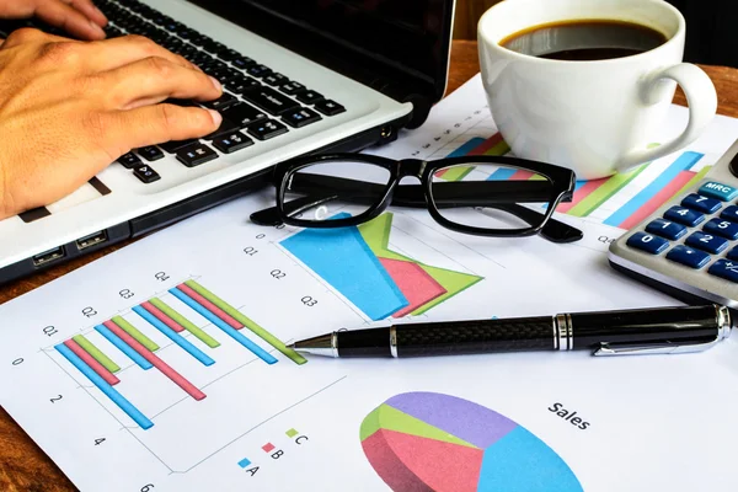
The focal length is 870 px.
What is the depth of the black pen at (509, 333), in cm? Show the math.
Edge pixels: (289, 347), (731, 327)
Physical size across the view ~ 23.2 cm
Size in pixels = sqrt((731 - 289)**2 + (347 - 327)**2) = 442 px
Distance from the camera = focal length * physical size / size in pixels = 870 * 23.2 / 442 = 45.7 cm
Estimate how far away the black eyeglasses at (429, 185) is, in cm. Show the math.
Edge pixels: (250, 216), (581, 235)
Physical size across the view ~ 22.5 cm
Size in pixels = sqrt((581 - 250)**2 + (235 - 216)**2) = 332 px
Distance from the camera = focal length * physical size / size in pixels = 870 * 22.5 / 332 = 59.0 cm
